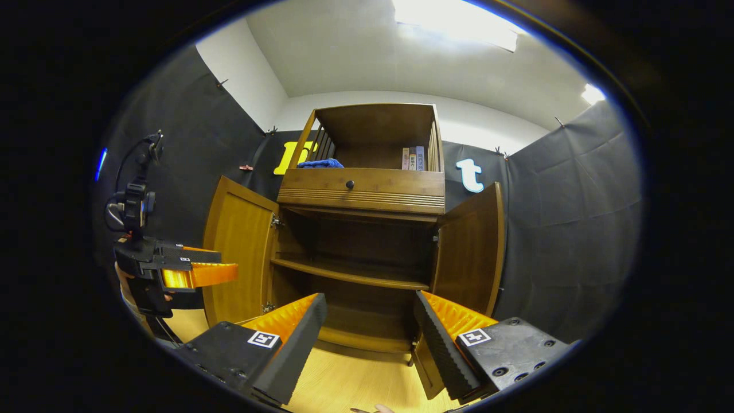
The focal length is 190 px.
I need to know which is nearer the camera, the point at (475, 151) or the point at (522, 184).
=> The closer one is the point at (522, 184).
What is the true 3D distance from the point at (363, 96) to the point at (347, 285) in millimetres?
=> Estimated: 2427 mm.
Along the viewing direction, how far away is the point at (347, 285) in millimetres?
=> About 844 mm.
Tell me if the point at (477, 129) is beyond 3000 mm from the camera. Return a boolean.
=> False
What's the camera depth reading for the point at (248, 265) in millimetres?
=> The point at (248, 265) sits about 464 mm away.
Which is the far one, the point at (363, 96) or the point at (370, 243)?
=> I'd go with the point at (363, 96).
From the point at (522, 184), how far is the point at (475, 151) in millimetres?
=> Straight line: 463 mm.
Between the point at (248, 265) and the point at (477, 129), how far is it in millimetres?
=> ~2284 mm
